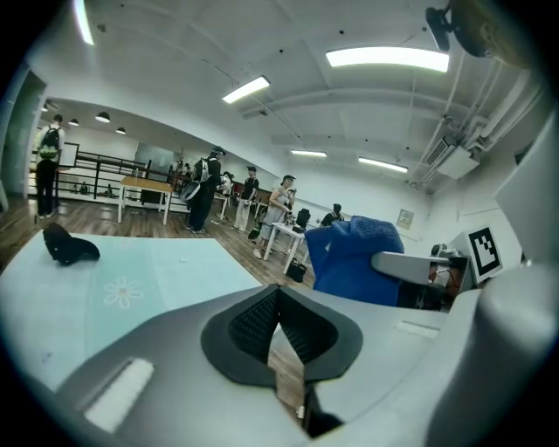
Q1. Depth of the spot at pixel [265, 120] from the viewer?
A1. 359 cm.

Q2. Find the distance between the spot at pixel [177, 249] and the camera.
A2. 65 cm.

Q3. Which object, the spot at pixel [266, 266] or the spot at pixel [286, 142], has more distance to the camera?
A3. The spot at pixel [286, 142].

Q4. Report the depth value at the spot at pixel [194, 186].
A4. 215 cm.

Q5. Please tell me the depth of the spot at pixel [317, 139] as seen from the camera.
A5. 375 cm.

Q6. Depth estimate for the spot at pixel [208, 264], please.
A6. 65 cm.

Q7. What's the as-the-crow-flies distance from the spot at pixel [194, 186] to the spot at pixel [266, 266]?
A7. 199 cm.

